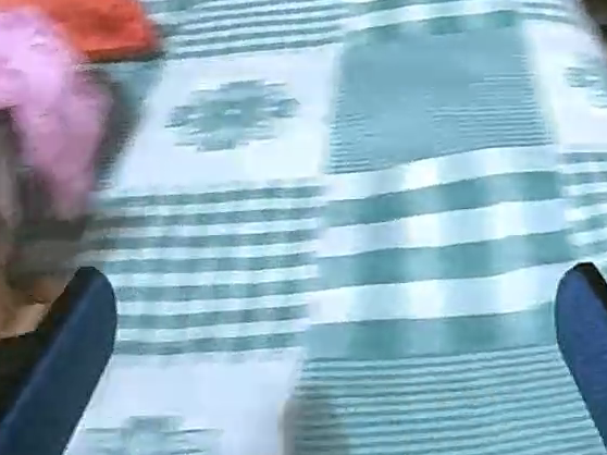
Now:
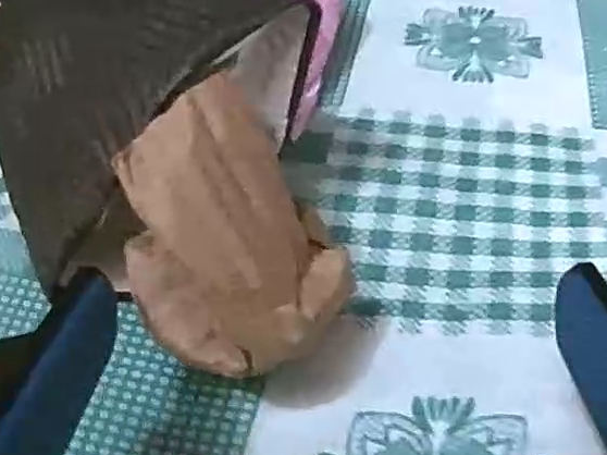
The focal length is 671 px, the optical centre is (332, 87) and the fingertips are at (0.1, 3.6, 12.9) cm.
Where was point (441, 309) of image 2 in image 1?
[159, 346]
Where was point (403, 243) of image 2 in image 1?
[137, 295]
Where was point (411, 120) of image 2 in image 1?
[160, 192]
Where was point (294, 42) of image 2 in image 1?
[4, 151]
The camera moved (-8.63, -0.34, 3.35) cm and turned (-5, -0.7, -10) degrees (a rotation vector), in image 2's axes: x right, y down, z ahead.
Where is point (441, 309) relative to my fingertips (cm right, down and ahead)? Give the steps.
Match in image 1: (159, 346)
Lens distortion: too large to triangulate
Depth by eye ≈ 15.5 cm
Right of the camera ≈ 2.6 cm
Down from the camera ≈ 5.4 cm
Offset = (right, down, depth) − fingertips = (2.6, 5.4, 15.5) − (0.1, 3.6, 12.9) = (2.5, 1.8, 2.6) cm
Would the fingertips close on that exact spot? no
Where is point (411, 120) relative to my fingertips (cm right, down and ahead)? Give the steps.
Match in image 1: (160, 192)
Lens distortion: small
With the camera's turn undone = (160, 192) rotated by (5, 0.7, 10) degrees = (160, 102)
Disparity in x = 160 − 411 = -251 px
Pixels from centre = 160 − 332 = -172 px
Depth = (focal length × move right − pixels from centre × move ahead) / disparity = (671 × (-8.63) − (-172) × 3.35) / (-251) = (-5790.73 − (-576.2)) / (-251) = -5214.53 / (-251) = 20.8 cm
Right of the camera = (x − centre x) × depth / focal length = (411 − 332) × 20.8 / 671 = 2.4 cm
Down from the camera = (y − centre y) × depth / focal length = (120 − 87) × 20.8 / 671 = 1.0 cm
Offset = (right, down, depth) − fingertips = (2.4, 1.0, 20.8) − (0.1, 3.6, 12.9) = (2.3, -2.6, 7.9) cm
Would the fingertips close on that exact spot? no
